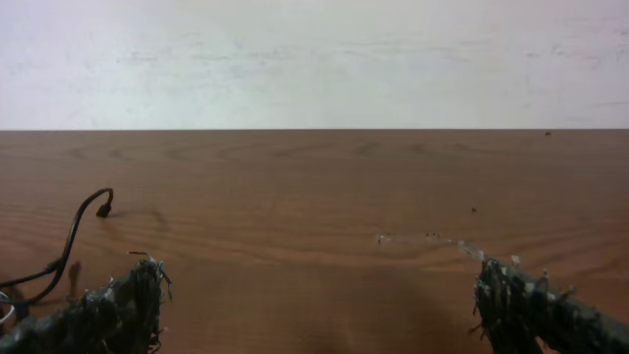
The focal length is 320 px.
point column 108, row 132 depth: 0.65 m
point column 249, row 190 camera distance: 0.44 m
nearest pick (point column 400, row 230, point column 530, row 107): point column 400, row 230
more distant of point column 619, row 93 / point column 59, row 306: point column 619, row 93
